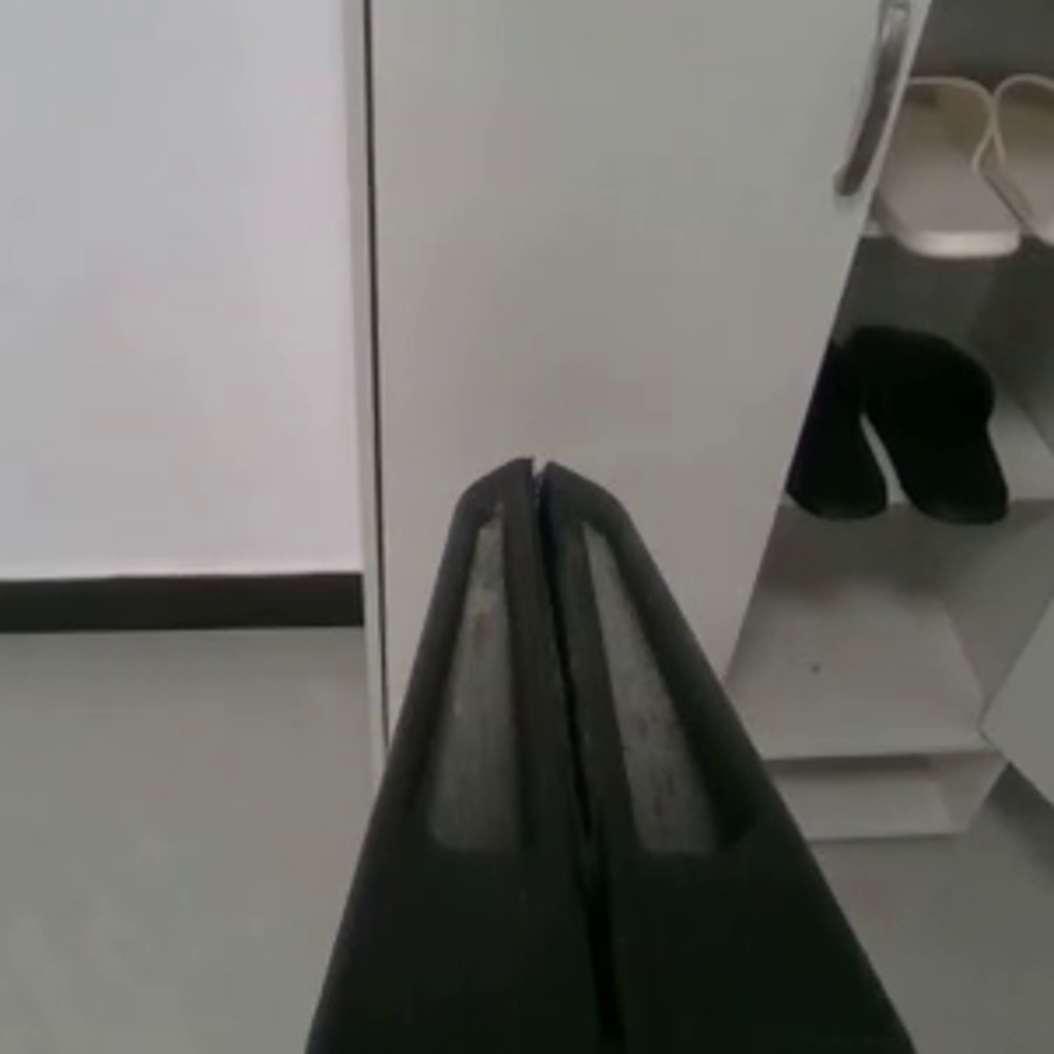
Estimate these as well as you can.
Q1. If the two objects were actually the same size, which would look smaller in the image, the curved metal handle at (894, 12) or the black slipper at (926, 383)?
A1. the black slipper

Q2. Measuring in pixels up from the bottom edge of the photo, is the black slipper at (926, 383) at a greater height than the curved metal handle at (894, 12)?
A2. no

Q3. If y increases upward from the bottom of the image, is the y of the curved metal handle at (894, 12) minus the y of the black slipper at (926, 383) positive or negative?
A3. positive

